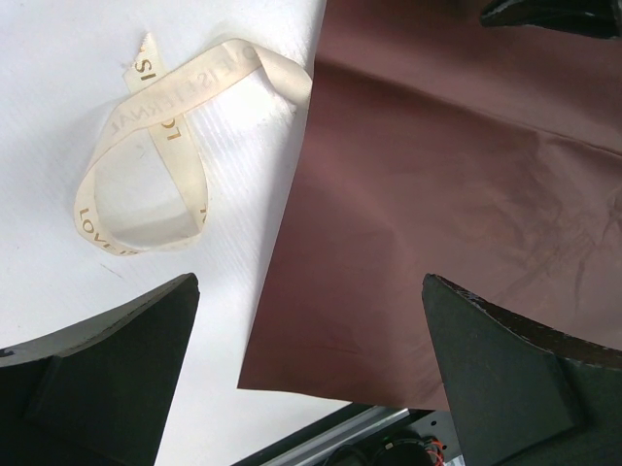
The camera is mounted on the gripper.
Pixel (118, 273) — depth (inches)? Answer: 10.5in or so.
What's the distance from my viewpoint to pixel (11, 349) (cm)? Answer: 7.5cm, roughly.
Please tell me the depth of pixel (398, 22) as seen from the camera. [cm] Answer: Looks like 25.3cm.
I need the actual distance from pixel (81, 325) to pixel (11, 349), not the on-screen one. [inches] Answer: Best guess: 0.7in.
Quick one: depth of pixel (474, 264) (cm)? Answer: 33.7cm.
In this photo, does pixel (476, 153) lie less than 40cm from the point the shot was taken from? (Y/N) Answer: Y.
